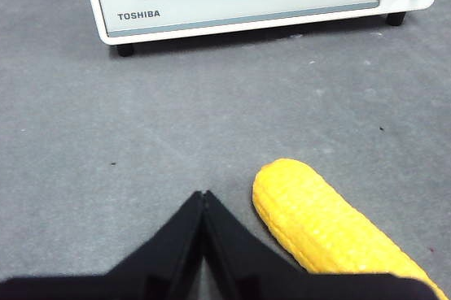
- depth of the yellow corn cob
(in m) Just the number.
= 0.185
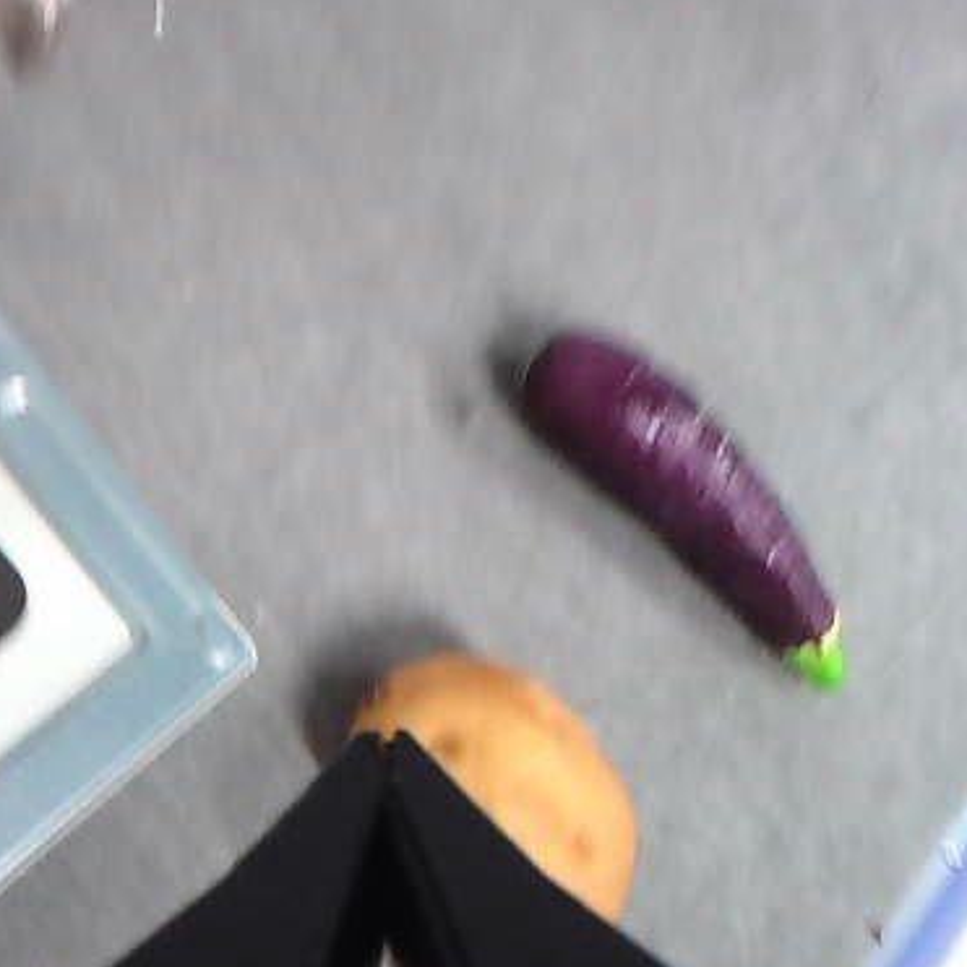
- depth of the brown potato
(in m) Just the number.
= 0.324
